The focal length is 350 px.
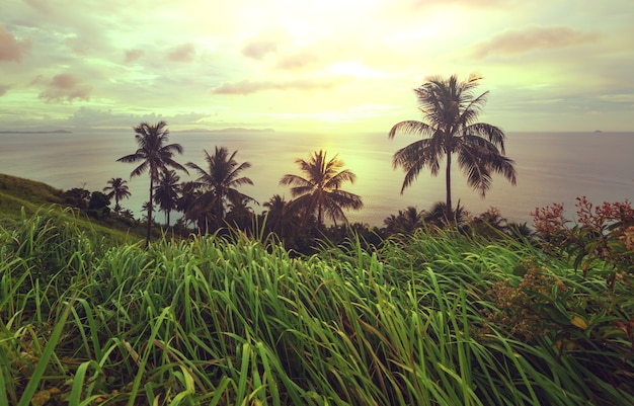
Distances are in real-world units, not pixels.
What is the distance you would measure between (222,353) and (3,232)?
420cm

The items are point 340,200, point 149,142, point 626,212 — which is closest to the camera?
point 626,212

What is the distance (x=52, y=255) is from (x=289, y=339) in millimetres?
3667

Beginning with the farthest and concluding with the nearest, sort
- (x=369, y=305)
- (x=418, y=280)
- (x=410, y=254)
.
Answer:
1. (x=410, y=254)
2. (x=418, y=280)
3. (x=369, y=305)

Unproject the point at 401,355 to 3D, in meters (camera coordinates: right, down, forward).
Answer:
(0.61, 1.10, 2.50)

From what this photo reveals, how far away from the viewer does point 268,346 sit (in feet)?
9.30

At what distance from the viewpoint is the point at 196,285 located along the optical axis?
3211 mm

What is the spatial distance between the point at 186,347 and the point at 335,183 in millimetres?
30582

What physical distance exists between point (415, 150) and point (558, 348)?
2468cm

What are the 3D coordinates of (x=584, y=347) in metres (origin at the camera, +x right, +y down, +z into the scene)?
(2.15, 1.16, 2.79)

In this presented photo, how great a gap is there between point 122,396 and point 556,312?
2951 millimetres

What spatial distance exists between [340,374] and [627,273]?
210 cm

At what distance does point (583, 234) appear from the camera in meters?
2.21

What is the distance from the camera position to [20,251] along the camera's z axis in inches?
172

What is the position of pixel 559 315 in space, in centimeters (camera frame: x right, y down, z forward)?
(168, 78, 240)

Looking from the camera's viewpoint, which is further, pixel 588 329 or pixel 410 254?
pixel 410 254

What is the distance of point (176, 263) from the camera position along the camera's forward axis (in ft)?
13.1

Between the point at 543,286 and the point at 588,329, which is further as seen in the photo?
the point at 543,286

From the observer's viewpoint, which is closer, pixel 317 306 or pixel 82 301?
pixel 82 301

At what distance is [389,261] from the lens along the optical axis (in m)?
5.04

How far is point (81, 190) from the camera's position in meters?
46.4

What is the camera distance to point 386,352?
279cm

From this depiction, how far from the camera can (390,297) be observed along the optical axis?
308cm
